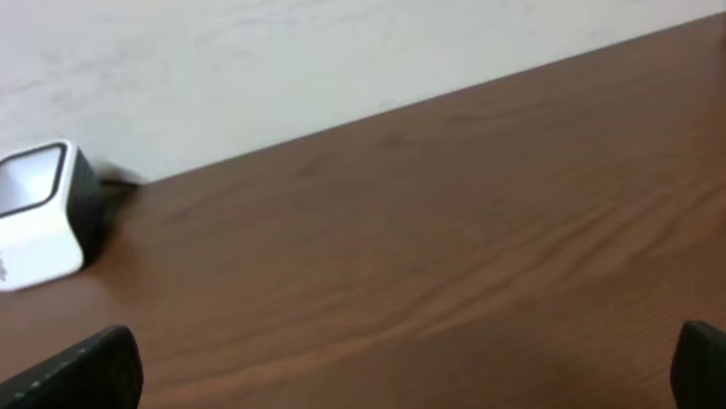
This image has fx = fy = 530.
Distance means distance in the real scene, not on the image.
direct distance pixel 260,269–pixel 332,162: 15.5 cm.
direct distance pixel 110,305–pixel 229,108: 24.0 cm.
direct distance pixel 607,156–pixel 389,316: 22.7 cm.
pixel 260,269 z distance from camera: 41.6 cm.
